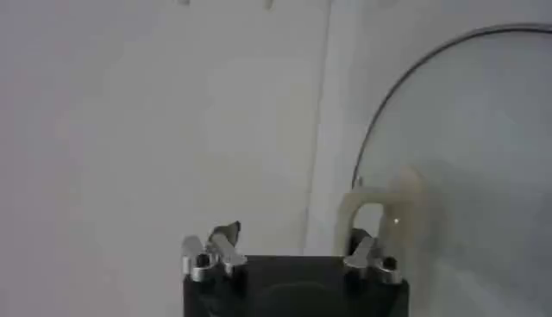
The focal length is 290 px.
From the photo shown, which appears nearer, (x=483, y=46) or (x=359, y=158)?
(x=483, y=46)

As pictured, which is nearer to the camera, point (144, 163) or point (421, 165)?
point (421, 165)

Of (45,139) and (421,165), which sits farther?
(45,139)

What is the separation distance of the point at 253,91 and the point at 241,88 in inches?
0.83

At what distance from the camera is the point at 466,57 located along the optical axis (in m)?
0.174

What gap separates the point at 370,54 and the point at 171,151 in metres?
0.376

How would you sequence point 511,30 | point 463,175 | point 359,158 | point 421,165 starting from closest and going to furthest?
point 511,30
point 463,175
point 421,165
point 359,158

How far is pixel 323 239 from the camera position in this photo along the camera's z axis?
45.9cm

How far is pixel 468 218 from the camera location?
0.168m

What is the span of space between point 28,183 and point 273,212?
450mm

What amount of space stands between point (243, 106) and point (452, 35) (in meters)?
0.376

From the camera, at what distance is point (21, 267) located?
0.534 meters

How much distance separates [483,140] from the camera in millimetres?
159

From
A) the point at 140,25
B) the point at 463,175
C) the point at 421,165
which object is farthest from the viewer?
the point at 140,25

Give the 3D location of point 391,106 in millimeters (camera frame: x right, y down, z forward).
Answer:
(108, -48, 261)

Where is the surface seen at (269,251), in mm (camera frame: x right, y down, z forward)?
(-9, 187, 572)

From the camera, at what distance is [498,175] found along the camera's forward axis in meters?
0.150

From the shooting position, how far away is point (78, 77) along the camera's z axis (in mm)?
488

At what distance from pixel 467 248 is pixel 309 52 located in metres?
0.430

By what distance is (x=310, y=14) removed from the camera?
1.660 feet

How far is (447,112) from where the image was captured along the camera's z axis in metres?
0.188

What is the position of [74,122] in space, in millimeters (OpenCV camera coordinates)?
(-353, -64, 500)

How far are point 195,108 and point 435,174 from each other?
421 mm
